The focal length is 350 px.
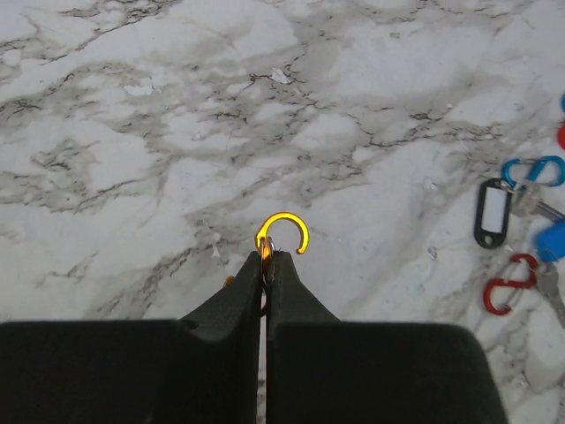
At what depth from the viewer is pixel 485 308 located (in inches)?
8.96

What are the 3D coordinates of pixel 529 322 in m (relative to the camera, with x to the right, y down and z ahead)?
(0.165, 0.072, 0.232)

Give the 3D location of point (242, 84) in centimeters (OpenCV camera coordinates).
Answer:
(-2.7, -8.3, 21.8)

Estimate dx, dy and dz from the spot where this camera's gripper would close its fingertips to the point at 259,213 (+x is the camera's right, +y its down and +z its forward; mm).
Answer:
(-9, -21, 60)

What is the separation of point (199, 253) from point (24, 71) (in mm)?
144

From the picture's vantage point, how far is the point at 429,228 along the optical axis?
0.747 feet

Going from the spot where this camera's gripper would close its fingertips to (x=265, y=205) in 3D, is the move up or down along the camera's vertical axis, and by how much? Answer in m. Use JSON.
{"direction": "up", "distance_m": 0.025}

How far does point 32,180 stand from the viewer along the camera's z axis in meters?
0.19

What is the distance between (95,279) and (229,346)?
0.17 metres

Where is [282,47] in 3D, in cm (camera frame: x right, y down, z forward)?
(-0.2, -11.1, 22.6)

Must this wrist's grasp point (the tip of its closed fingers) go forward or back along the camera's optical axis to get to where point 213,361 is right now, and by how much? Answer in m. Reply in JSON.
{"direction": "back", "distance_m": 0.103}

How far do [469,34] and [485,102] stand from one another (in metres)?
0.05

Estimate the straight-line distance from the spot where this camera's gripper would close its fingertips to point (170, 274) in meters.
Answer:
0.08

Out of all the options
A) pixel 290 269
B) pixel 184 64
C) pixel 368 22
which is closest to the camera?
pixel 290 269

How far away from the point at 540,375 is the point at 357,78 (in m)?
0.23

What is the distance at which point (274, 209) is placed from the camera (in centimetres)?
21.1

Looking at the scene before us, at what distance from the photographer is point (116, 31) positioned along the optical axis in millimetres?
208

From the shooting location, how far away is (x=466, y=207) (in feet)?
0.77

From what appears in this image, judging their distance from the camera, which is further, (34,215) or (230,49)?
(230,49)

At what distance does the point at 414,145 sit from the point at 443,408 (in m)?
0.23

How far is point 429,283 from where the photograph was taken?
0.22 m

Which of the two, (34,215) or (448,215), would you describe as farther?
(448,215)

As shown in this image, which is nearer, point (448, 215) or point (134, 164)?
point (134, 164)

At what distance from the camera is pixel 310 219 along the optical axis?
21.4cm

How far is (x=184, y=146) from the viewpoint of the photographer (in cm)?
20.7

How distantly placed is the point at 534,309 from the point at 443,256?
76mm

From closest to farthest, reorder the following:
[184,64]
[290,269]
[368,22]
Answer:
[290,269], [184,64], [368,22]
